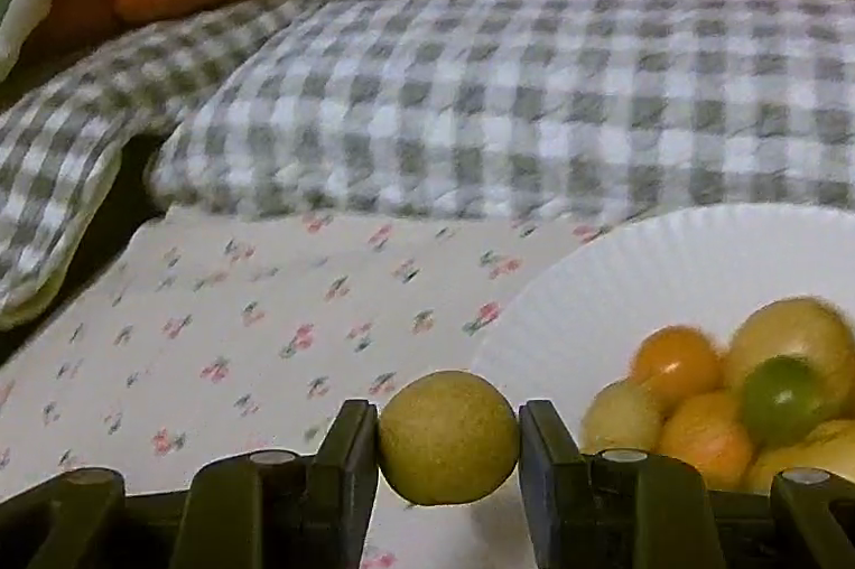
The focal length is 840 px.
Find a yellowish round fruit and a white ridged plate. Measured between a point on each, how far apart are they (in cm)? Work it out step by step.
Yellowish round fruit: at (449, 440), depth: about 13.5 cm
White ridged plate: at (705, 269), depth: about 32.1 cm
Gap across the image: about 10.4 cm
Depth gap = 32.1 - 13.5 = 18.6 cm
Total distance = sqrt(gap across the image^2 + depth gap^2) = sqrt(10.4^2 + 18.6^2) = 21.3 cm
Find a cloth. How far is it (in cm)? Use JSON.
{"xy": [219, 339], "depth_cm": 39.3}
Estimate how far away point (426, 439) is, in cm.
13.6
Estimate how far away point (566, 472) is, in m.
0.105
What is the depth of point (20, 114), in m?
0.494
